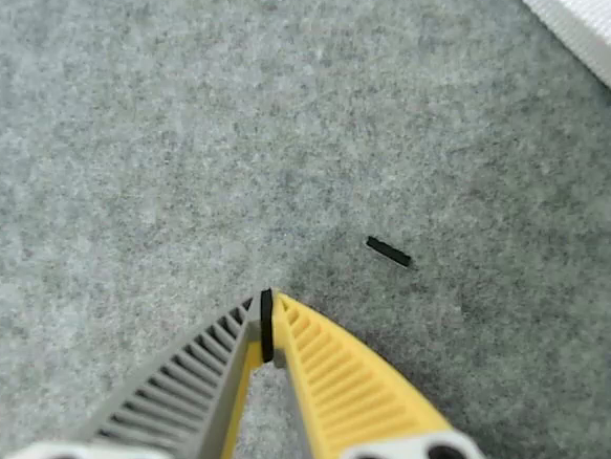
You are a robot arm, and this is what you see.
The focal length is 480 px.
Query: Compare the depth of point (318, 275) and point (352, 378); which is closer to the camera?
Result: Point (352, 378).
